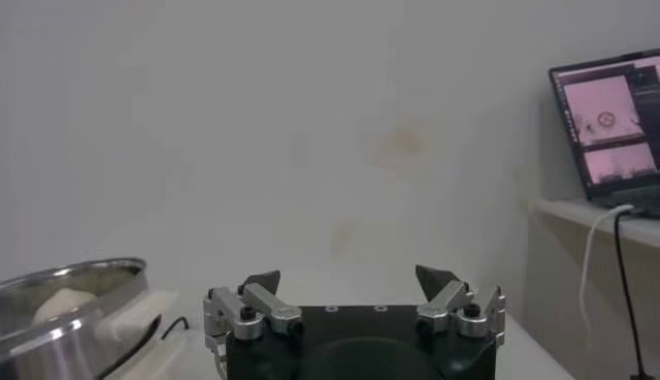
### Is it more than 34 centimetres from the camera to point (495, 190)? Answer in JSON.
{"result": true}

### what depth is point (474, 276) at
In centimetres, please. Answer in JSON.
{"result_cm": 71.4}

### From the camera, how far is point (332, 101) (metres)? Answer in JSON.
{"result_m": 0.674}

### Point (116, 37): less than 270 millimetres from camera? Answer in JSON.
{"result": false}

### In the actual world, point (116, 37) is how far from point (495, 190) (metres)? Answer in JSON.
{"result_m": 0.818}

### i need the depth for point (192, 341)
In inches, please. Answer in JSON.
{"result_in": 26.2}

